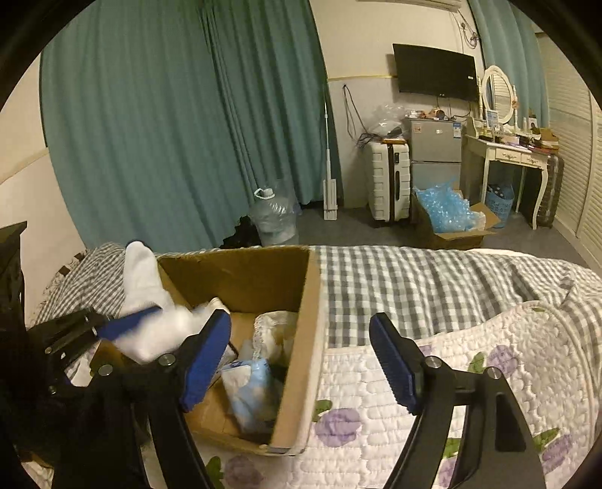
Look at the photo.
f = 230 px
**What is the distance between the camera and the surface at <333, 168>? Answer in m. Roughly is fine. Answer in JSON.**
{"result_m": 1.9}

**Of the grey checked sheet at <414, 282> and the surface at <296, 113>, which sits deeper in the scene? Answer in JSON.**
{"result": "surface at <296, 113>"}

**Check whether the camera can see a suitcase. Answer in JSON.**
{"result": true}

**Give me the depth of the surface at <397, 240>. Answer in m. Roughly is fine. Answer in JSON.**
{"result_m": 1.5}

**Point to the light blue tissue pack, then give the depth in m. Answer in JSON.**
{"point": [251, 391], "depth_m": 0.2}

